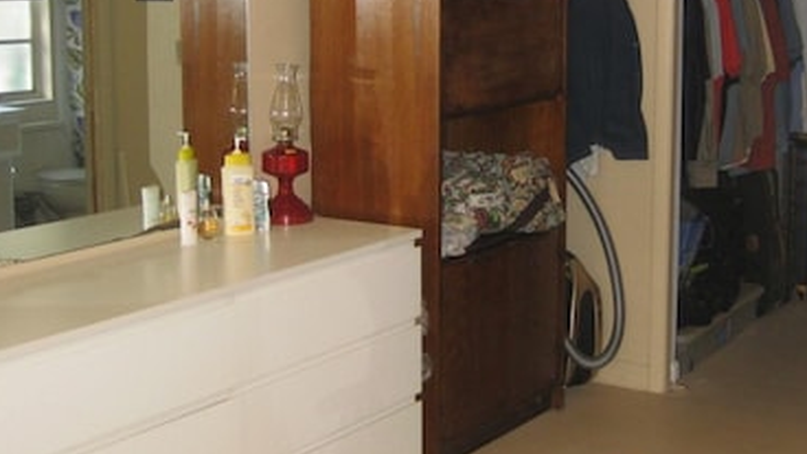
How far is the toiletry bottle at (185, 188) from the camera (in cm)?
359.4
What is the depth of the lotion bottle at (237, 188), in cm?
368.6
